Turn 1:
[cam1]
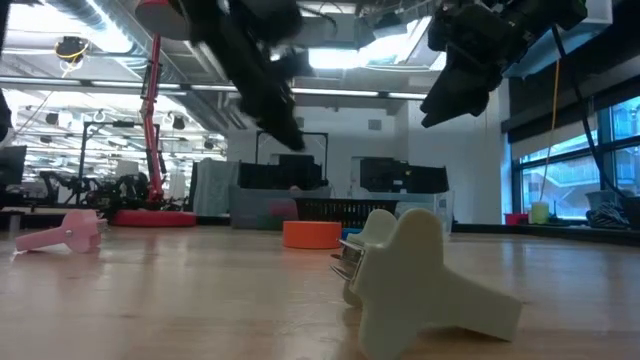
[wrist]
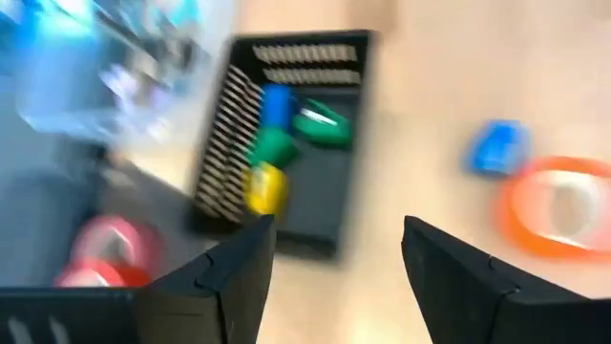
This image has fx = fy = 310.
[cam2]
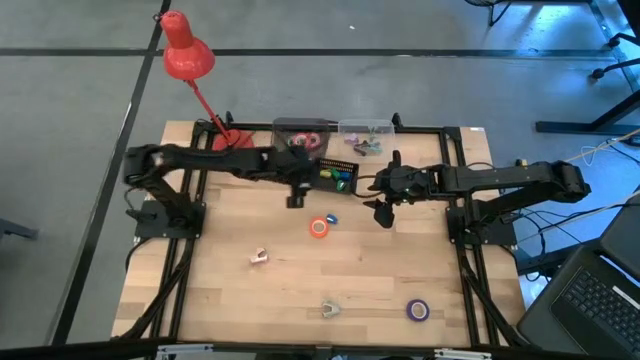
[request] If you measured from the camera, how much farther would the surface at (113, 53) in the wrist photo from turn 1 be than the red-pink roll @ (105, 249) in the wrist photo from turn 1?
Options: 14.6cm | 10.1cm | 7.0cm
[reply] 7.0cm
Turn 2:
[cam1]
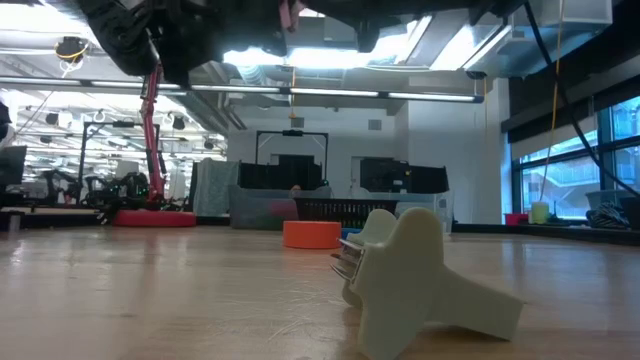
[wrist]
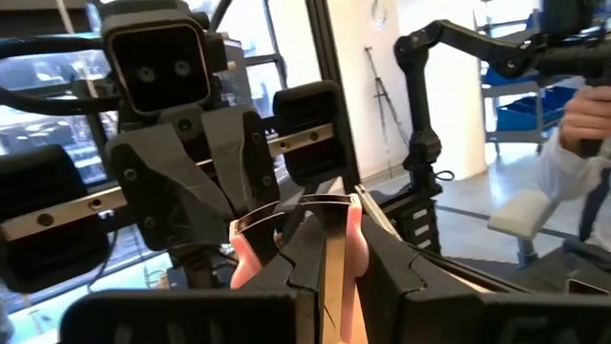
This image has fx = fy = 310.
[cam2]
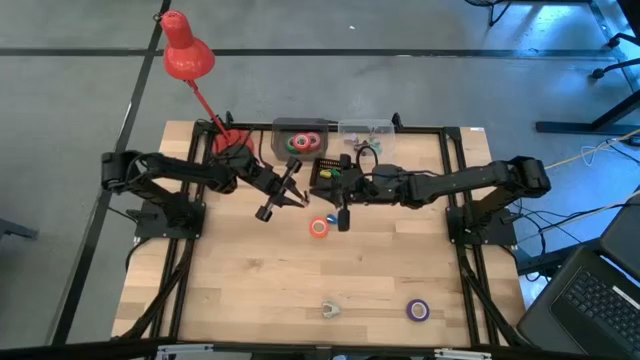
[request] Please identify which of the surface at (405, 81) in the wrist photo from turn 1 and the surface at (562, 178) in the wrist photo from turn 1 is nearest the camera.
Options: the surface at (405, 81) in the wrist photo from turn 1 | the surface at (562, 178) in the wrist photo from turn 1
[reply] the surface at (562, 178) in the wrist photo from turn 1
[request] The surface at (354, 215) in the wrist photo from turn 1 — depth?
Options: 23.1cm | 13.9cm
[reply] 23.1cm
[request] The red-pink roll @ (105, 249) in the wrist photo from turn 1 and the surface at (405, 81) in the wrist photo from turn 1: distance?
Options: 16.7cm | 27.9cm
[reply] 27.9cm
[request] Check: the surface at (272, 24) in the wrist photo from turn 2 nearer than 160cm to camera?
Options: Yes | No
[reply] No
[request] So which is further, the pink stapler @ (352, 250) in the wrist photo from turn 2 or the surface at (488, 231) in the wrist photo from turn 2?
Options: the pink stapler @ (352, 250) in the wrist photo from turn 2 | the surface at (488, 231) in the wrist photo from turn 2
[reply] the surface at (488, 231) in the wrist photo from turn 2
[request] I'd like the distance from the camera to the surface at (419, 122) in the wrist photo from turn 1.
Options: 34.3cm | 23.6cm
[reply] 23.6cm
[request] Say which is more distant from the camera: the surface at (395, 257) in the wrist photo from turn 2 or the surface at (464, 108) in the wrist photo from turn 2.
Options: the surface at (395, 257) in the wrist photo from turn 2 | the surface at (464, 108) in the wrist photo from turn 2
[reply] the surface at (464, 108) in the wrist photo from turn 2
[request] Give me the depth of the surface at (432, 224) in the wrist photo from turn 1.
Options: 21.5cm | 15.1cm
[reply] 21.5cm
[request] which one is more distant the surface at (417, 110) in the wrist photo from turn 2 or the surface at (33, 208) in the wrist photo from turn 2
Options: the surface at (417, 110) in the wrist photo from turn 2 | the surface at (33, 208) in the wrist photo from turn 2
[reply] the surface at (417, 110) in the wrist photo from turn 2
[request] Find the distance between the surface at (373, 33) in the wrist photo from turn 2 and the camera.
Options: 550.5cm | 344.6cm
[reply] 344.6cm
